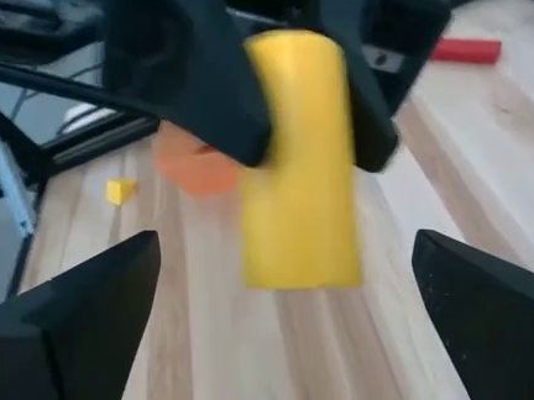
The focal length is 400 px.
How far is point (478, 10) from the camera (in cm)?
52.2
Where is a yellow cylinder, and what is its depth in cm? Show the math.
Position in the image: (300, 158)
Endpoints: (290, 31), (303, 288)
Size in pixels = sqrt((303 - 290)^2 + (288 - 31)^2) = 257 px
Physical size ≈ 5.9 cm
Depth = focal length * physical size / size in pixels = 400 * 5.9 / 257 = 9.2 cm
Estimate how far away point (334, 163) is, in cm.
9.1
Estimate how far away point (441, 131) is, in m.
0.423
